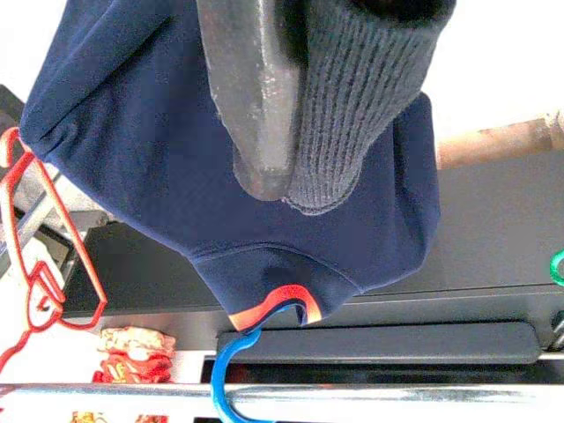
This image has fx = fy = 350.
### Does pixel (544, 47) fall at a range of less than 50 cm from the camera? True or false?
False

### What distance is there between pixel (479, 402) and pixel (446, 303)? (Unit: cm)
60.9 cm

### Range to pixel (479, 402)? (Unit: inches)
6.6 in

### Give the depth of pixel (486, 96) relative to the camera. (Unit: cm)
86.8 cm

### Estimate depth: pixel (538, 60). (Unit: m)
0.788 m

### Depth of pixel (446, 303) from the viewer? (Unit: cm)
71.8 cm

